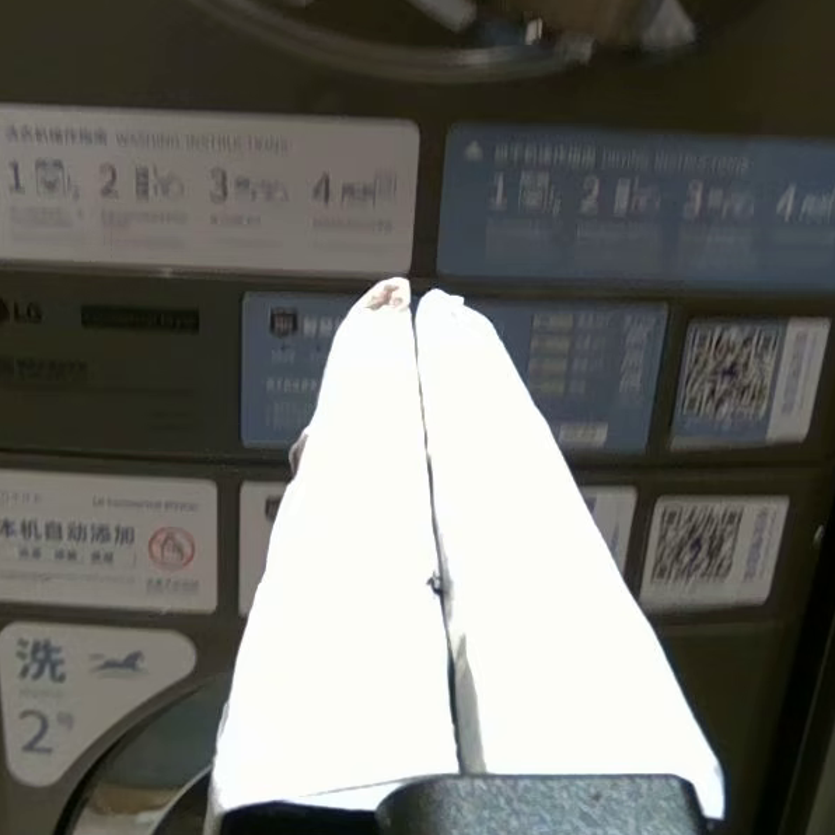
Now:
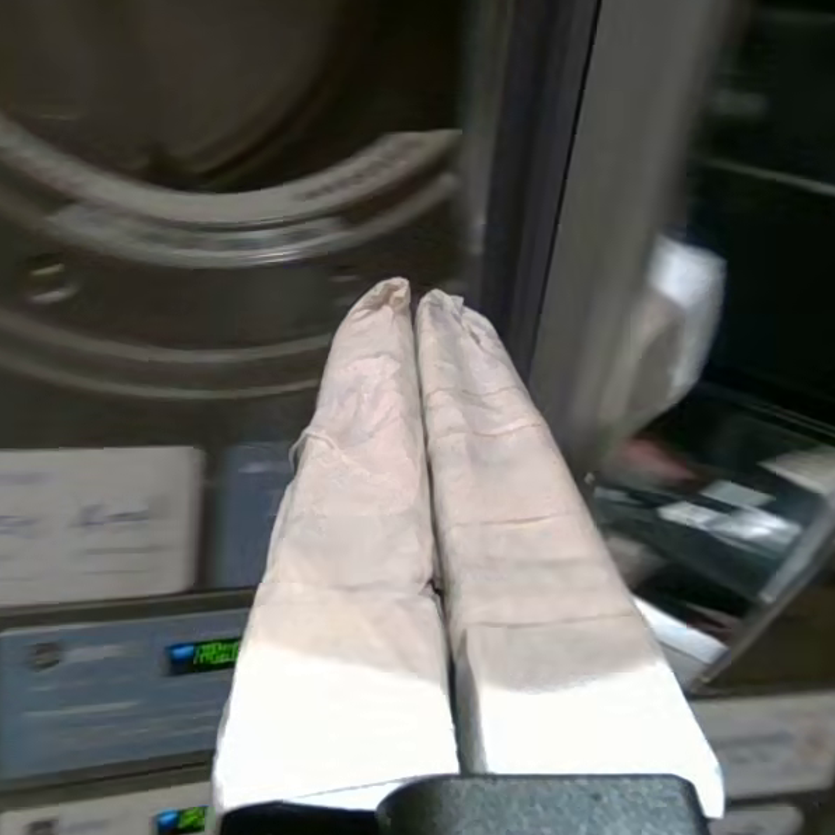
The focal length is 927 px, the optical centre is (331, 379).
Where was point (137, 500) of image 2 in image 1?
[367, 174]
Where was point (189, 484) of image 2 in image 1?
[412, 162]
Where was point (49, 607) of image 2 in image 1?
[289, 277]
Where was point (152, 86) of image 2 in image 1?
out of view
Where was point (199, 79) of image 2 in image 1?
out of view
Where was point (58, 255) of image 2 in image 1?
out of view
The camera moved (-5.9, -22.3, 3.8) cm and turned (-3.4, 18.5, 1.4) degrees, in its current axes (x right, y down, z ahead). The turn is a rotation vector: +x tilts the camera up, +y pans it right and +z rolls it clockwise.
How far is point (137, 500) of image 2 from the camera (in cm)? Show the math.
In image 1: (367, 174)
Lens distortion: small
With the camera's turn undone = (367, 174) rotated by (3.4, -18.5, -1.4) degrees = (52, 108)
Parallax in y = 108 - 500 = -392 px
Pixels from centre = 108 - 379 = -271 px
Depth = (focal length * move down - pixels from centre * move ahead) / parallax = (927 * (-22.3) - (-271) * 3.8) / (-392) = (-20672.1 - (-1029.8)) / (-392) = -19642.3 / (-392) = 50.1 cm
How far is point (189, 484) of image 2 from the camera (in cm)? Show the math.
In image 1: (412, 162)
Lens distortion: small
With the camera's turn undone = (412, 162) rotated by (3.4, -18.5, -1.4) degrees = (101, 98)
Parallax in y = 98 - 484 = -386 px
Pixels from centre = 98 - 379 = -281 px
Depth = (focal length * move down - pixels from centre * move ahead) / parallax = (927 * (-22.3) - (-281) * 3.8) / (-386) = (-20672.1 - (-1067.8)) / (-386) = -19604.3 / (-386) = 50.8 cm
